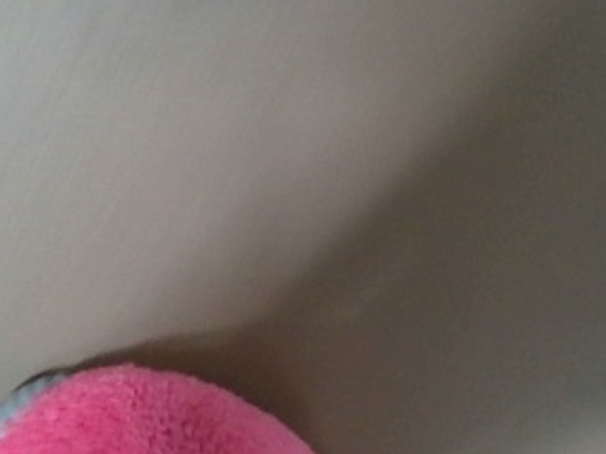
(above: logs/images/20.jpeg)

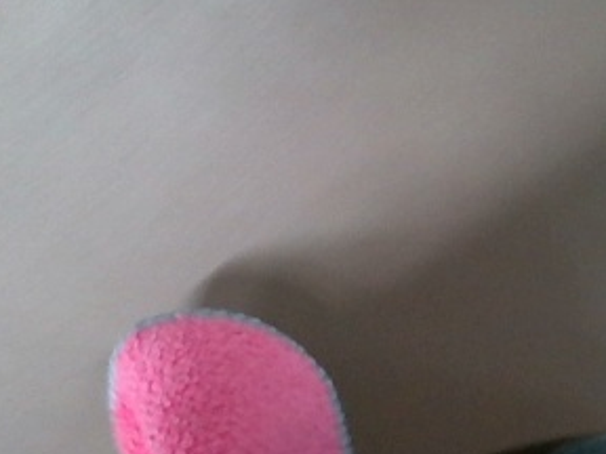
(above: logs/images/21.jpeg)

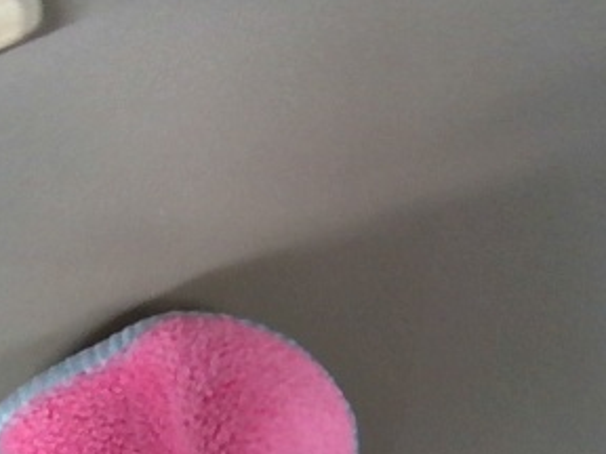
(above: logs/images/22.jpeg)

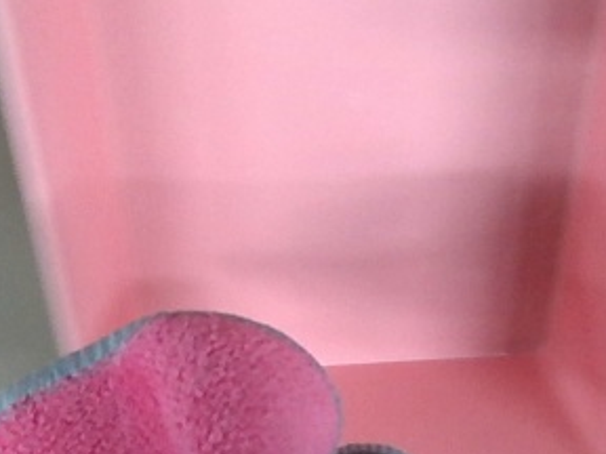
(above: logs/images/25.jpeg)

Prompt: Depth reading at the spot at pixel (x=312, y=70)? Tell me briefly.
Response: Maybe 14.8 in.

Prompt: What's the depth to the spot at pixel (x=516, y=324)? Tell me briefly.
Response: Depth: 17.5 in.

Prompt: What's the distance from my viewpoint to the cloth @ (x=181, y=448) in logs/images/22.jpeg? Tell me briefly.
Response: The camera is 6.1 in from the cloth @ (x=181, y=448) in logs/images/22.jpeg.

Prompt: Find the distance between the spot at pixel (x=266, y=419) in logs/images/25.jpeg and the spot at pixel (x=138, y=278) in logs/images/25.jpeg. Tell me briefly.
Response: About 10.5 in.

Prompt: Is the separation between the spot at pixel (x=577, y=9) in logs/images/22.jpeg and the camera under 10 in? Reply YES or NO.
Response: YES

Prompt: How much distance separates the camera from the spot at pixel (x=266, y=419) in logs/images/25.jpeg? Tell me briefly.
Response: Close to 6.1 in.

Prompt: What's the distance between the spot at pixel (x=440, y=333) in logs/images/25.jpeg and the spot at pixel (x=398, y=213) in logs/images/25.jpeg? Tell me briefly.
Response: About 3.1 in.

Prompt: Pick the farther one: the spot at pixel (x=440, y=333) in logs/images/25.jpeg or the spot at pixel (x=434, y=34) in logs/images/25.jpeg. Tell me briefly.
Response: The spot at pixel (x=440, y=333) in logs/images/25.jpeg.

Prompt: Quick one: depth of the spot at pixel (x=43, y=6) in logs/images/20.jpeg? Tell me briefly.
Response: I'd say 5.8 in.

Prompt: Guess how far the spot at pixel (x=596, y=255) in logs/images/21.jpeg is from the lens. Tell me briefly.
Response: Close to 7.9 in.

